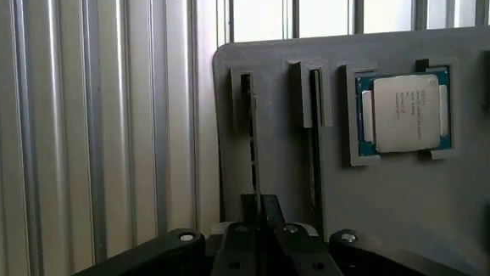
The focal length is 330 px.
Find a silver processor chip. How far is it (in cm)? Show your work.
Position in the image: (407, 109)
Endpoints: (405, 76), (408, 151)
Size in pixels = sqrt((408 - 405)**2 + (151 - 76)**2) = 75 px
Real size ~ 4.2 cm
Depth = focal length * real size / size in pixels = 330 * 4.2 / 75 = 18.5 cm
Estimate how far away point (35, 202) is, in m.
0.204
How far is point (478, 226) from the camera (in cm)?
20.7
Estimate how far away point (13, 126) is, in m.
0.200
